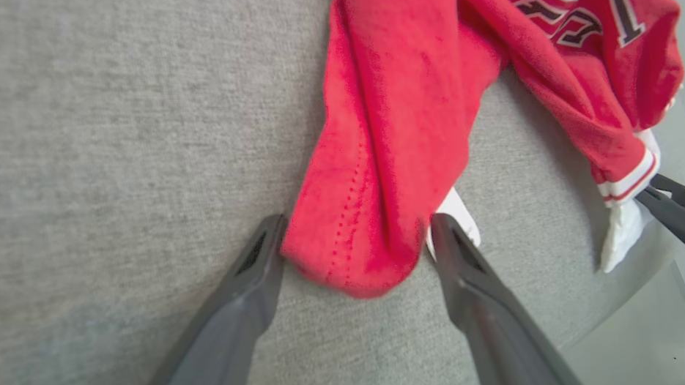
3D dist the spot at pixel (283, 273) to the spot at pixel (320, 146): 3.7 cm
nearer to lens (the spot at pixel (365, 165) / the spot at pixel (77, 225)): the spot at pixel (77, 225)
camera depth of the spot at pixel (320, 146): 9.8 cm
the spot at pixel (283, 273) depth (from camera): 10.1 cm
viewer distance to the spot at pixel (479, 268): 8.3 cm
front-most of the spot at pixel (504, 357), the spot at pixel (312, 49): the spot at pixel (504, 357)
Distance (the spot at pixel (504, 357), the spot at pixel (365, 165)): 5.8 cm
